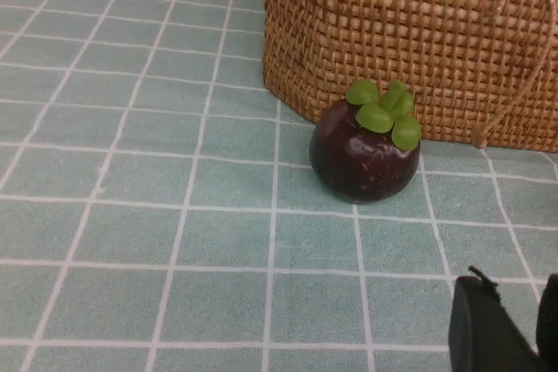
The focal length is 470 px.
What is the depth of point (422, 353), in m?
0.22
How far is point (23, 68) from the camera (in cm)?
32.2
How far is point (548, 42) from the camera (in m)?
0.26
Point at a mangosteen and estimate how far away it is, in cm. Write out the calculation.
Location: (368, 133)
Edge pixels: (364, 202), (366, 79)
Span in pixels = sqrt((366 - 364)^2 + (202 - 79)^2) = 123 px
True span: about 7.2 cm
Distance from the camera = focal length * true span / span in pixels = 470 * 7.2 / 123 = 27.5 cm
